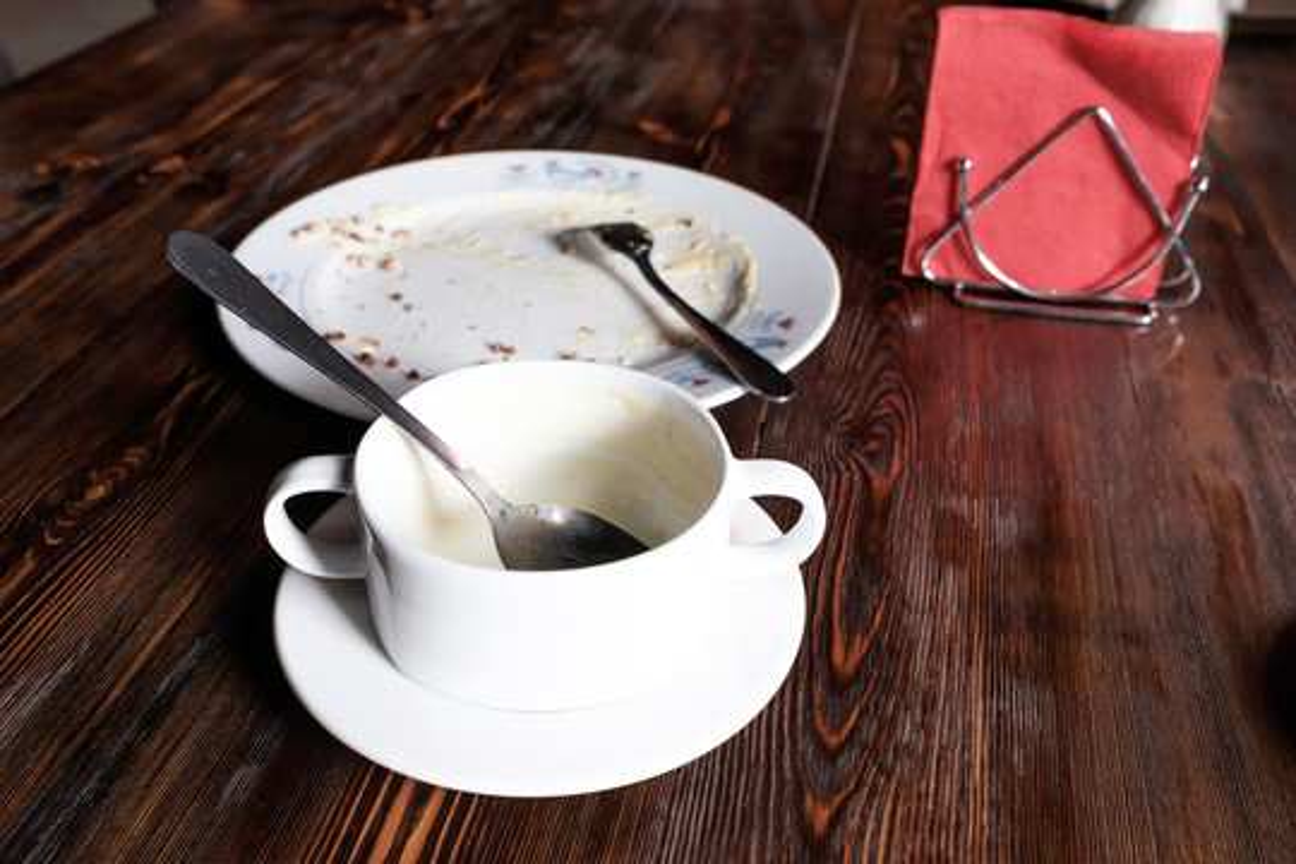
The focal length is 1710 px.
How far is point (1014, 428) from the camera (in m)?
0.637
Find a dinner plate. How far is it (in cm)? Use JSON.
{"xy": [522, 282], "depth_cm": 71.0}
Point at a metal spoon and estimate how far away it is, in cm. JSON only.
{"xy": [310, 346], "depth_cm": 53.7}
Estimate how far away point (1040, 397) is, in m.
0.655
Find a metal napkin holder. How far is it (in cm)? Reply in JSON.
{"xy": [1086, 298], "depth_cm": 70.2}
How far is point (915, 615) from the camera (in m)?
0.554
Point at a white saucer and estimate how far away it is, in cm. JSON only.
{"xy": [534, 742], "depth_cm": 47.5}
